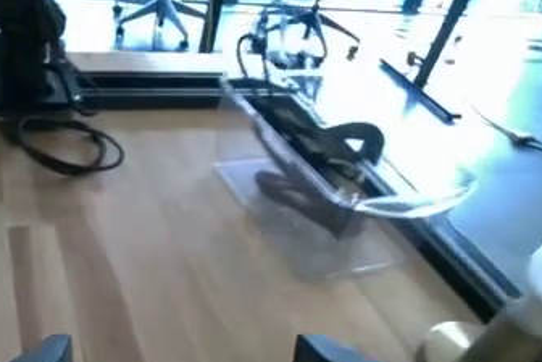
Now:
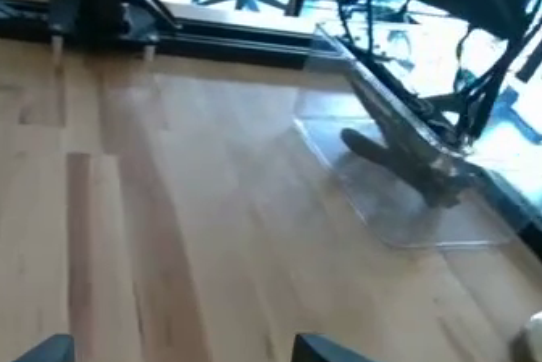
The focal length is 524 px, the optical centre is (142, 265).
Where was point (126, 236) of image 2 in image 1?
[71, 306]
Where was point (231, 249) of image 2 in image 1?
[167, 304]
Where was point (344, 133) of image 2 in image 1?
[257, 177]
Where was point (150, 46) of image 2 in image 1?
[75, 106]
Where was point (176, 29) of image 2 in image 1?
[98, 85]
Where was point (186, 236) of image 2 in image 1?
[126, 297]
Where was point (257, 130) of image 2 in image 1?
[181, 178]
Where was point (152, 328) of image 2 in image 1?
out of view
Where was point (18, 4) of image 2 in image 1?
out of view
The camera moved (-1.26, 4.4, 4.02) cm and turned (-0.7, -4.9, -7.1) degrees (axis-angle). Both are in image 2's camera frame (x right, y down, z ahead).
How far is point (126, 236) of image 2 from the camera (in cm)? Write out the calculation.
Match in image 1: (71, 306)
Lens distortion: small
With the camera's turn undone = (71, 306) rotated by (0.7, 4.9, 7.1) degrees = (112, 293)
Shift in y = 293 - 236 = 57 px
Pixels from centre = 293 - 265 = 28 px
Depth = (focal length * move down - pixels from centre * move ahead) / shift = (524 * 4.4 - 28 * 4.02) / 57 = (2305.6 - 112.56) / 57 = 2193.04 / 57 = 38.5 cm
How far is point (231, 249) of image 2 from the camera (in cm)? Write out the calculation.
Match in image 1: (167, 304)
Lens distortion: small
With the camera's turn undone = (167, 304) rotated by (0.7, 4.9, 7.1) degrees = (207, 303)
Shift in y = 303 - 249 = 54 px
Pixels from centre = 303 - 265 = 38 px
Depth = (focal length * move down - pixels from centre * move ahead) / shift = (524 * 4.4 - 38 * 4.02) / 54 = (2305.6 - 152.76) / 54 = 2152.84 / 54 = 39.9 cm
